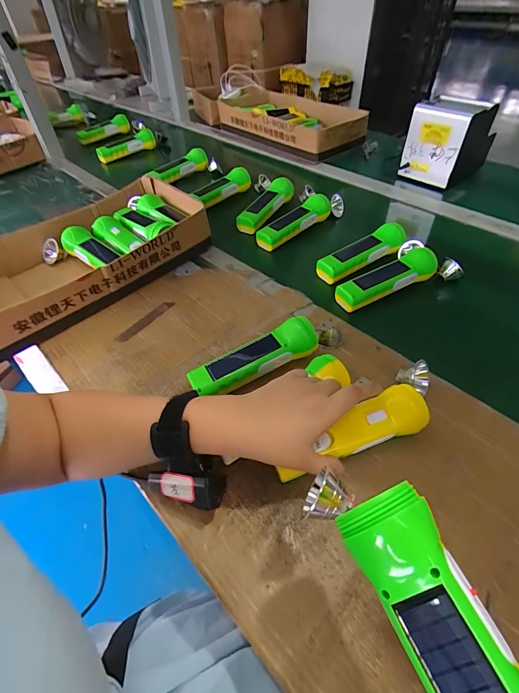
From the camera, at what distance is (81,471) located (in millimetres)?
335

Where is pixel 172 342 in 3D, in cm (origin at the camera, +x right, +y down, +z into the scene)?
(-12.1, -0.6, 48.1)

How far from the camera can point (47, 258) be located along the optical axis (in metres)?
0.614

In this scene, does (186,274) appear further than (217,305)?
Yes

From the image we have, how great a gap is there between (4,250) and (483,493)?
29.38 inches

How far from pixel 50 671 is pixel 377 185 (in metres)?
0.920

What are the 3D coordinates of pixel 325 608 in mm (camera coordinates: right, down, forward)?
(54, 214, 281)

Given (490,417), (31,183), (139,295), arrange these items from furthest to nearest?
(31,183) > (139,295) > (490,417)

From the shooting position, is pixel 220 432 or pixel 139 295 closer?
pixel 220 432

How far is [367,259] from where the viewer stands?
572mm

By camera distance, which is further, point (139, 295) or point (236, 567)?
point (139, 295)

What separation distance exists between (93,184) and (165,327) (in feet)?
1.875

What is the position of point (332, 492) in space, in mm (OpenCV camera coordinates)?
(50, 99, 234)

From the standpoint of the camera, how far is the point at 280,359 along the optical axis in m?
0.421

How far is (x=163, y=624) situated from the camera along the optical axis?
378 mm

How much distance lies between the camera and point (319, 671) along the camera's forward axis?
0.838ft

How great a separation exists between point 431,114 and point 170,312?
691mm

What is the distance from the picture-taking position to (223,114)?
110.2 cm

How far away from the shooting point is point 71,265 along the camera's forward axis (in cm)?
62.1

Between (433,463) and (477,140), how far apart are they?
73.7 centimetres

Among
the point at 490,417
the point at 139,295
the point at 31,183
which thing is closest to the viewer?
the point at 490,417

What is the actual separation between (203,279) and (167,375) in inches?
8.00

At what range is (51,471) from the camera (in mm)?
320
